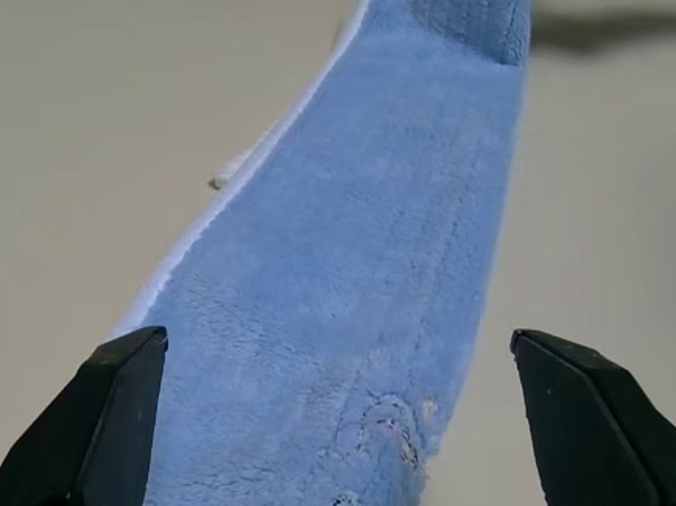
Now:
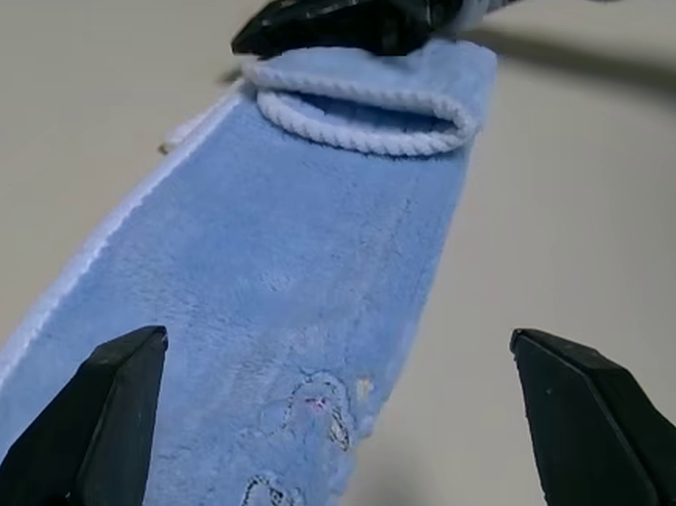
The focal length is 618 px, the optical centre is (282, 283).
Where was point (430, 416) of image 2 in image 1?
[494, 433]
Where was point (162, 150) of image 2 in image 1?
[213, 185]
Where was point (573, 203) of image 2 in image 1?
[615, 218]
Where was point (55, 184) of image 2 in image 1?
[115, 222]
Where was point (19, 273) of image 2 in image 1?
[90, 308]
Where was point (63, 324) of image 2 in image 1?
hidden
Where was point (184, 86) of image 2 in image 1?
[228, 122]
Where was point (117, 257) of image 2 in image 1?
[183, 290]
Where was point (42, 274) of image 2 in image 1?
[112, 309]
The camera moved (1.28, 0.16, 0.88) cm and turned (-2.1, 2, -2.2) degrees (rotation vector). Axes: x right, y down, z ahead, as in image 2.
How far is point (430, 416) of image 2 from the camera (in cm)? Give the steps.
Match in image 1: (494, 433)
Lens distortion: small
Corrected for the turn = (494, 433) rotated by (2.1, -2, 2.2) degrees = (463, 415)
Shift in x = 463 - 430 = 33 px
Pixels from centre = 463 - 282 = 181 px
Depth = (focal length · move right - pixels from centre · move ahead) / shift = (618 · 1.28 - 181 · 0.88) / 33 = (791.04 - 159.28) / 33 = 631.76 / 33 = 19.1 cm
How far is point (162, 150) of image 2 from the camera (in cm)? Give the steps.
Match in image 1: (213, 185)
Lens distortion: small
Corrected for the turn = (213, 185) rotated by (2.1, -2, 2.2) degrees = (195, 158)
Shift in x = 195 - 162 = 33 px
Pixels from centre = 195 - 282 = -87 px
Depth = (focal length · move right - pixels from centre · move ahead) / shift = (618 · 1.28 - (-87) · 0.88) / 33 = (791.04 - (-76.56)) / 33 = 867.6 / 33 = 26.3 cm
